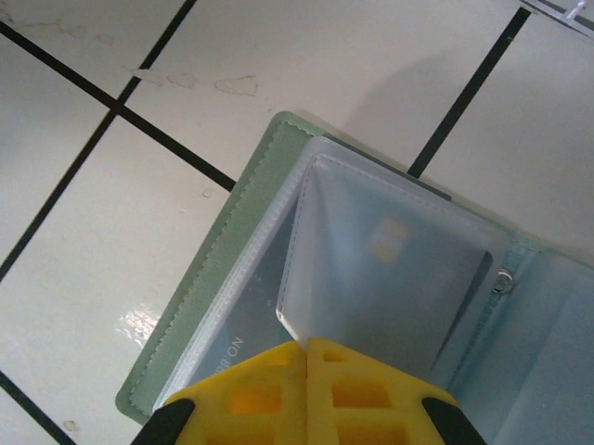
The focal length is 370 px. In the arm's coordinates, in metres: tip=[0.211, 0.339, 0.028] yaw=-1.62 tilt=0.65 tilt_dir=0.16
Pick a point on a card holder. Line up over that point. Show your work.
Card holder: pixel (232, 270)
Where the gripper would land: (313, 350)
Error right in the image: about -0.024 m
Error up in the image: about 0.025 m
Image right, in the arm's axes = (cos(yaw), sin(yaw)) = (cos(-1.62), sin(-1.62)) = (-0.049, -0.999)
Image up, in the arm's axes = (-sin(yaw), cos(yaw)) = (0.999, -0.049)
Move = error right * image right + error up * image up = -0.024 * (-0.049, -0.999) + 0.025 * (0.999, -0.049) = (0.026, 0.023) m
Goal = tip + move = (0.211, 0.339) + (0.026, 0.023) = (0.237, 0.362) m
Distance to move = sqrt(0.026^2 + 0.023^2) = 0.035 m
Lined up before moving (within 0.02 m)? 0.035 >= 0.02, so no
